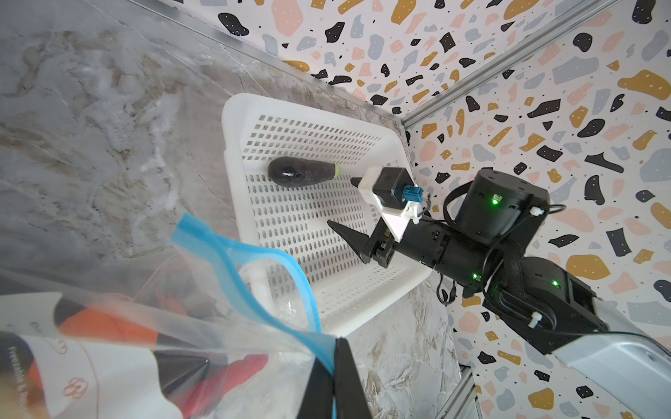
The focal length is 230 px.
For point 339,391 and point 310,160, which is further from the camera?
point 310,160

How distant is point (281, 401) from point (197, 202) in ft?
0.861

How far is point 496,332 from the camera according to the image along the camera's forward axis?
64.6cm

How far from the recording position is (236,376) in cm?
26.9

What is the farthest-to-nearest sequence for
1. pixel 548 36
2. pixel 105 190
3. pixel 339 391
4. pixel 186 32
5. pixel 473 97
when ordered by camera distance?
pixel 473 97 > pixel 548 36 > pixel 186 32 > pixel 105 190 > pixel 339 391

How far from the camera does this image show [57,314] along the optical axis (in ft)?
0.639

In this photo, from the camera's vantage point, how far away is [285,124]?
303 millimetres

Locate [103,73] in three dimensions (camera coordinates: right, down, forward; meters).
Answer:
(-0.248, -0.151, 0.257)

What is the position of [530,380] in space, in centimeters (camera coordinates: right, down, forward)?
(51.1, 38.0, 60.2)

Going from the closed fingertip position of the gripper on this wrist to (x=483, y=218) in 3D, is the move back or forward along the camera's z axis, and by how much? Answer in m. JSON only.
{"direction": "forward", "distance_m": 0.145}

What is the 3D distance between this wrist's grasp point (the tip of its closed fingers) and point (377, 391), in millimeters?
417

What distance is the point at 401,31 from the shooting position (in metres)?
0.468

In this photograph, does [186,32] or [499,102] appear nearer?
[186,32]

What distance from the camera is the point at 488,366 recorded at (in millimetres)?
663

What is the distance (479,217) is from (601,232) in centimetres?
51.6

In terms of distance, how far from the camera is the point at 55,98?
22.8 centimetres

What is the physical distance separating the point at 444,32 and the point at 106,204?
63.2 cm

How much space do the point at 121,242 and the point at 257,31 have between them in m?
0.373

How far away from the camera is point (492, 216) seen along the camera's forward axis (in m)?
0.233

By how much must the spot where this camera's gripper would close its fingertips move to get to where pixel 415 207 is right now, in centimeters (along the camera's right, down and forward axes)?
(9.0, -6.4, 15.5)

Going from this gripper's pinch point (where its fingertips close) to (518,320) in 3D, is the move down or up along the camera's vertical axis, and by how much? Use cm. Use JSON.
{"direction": "down", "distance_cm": 4.1}

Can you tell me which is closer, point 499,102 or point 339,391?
point 339,391

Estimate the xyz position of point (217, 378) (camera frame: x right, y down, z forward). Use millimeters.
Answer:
(-122, 158, 254)

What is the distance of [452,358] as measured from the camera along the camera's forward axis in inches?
25.05

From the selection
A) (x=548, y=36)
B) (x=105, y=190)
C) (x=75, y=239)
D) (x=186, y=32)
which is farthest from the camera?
(x=548, y=36)

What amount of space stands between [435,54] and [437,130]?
0.228 m

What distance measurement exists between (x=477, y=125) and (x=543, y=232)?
0.307 meters
